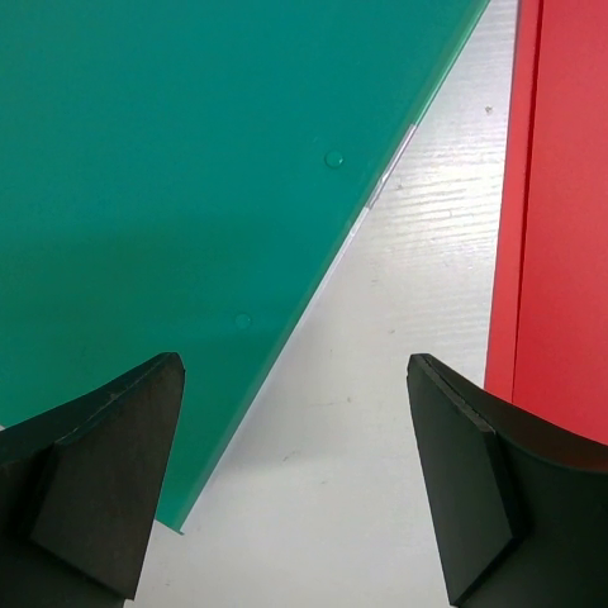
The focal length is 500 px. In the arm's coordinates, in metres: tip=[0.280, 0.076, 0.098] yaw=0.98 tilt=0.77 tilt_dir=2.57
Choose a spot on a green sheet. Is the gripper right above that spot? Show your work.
Green sheet: at (141, 177)
Going straight down, the gripper lands at: (305, 319)
Gap right in the image ≈ -0.076 m
Gap up in the image ≈ 0.069 m
Image right, in the arm's axes = (cos(yaw), sin(yaw)) = (cos(0.98), sin(0.98)) = (0.557, 0.830)
Image up, in the arm's axes = (-sin(yaw), cos(yaw)) = (-0.830, 0.557)
Move = gap right × image right + gap up × image up = -0.076 × (0.557, 0.830) + 0.069 × (-0.830, 0.557) = (-0.100, -0.025) m
Target = tip + move = (0.280, 0.076) + (-0.100, -0.025) = (0.180, 0.051) m
Distance to move = √((-0.100)² + (-0.025)²) = 0.103 m
Lined up (within 0.02 m)? 0.103 ≥ 0.02, so no
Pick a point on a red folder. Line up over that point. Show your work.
Red folder: at (603, 329)
Going straight down, the gripper lands at: (305, 319)
Gap right in the image ≈ 0.147 m
Gap up in the image ≈ -0.006 m
Image right, in the arm's axes = (cos(yaw), sin(yaw)) = (cos(0.98), sin(0.98)) = (0.557, 0.830)
Image up, in the arm's axes = (-sin(yaw), cos(yaw)) = (-0.830, 0.557)
Move = gap right × image right + gap up × image up = 0.147 × (0.557, 0.830) + (-0.006) × (-0.830, 0.557) = (0.087, 0.119) m
Target = tip + move = (0.280, 0.076) + (0.087, 0.119) = (0.367, 0.195) m
Distance to move = √(0.087² + 0.119²) = 0.147 m
Lined up before the move (within 0.02 m)? 0.147 ≥ 0.02, so no
